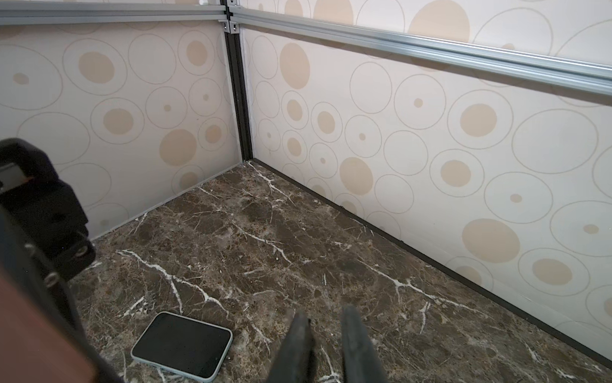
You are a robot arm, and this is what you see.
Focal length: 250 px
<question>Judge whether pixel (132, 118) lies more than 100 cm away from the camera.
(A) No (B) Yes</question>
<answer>A</answer>
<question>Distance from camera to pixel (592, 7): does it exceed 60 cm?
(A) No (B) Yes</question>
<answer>A</answer>
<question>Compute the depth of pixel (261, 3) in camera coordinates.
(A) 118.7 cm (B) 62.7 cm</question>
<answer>B</answer>
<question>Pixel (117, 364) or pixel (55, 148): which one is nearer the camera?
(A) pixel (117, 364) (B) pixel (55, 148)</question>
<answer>A</answer>
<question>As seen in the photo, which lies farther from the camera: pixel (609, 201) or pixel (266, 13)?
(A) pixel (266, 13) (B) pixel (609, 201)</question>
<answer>A</answer>
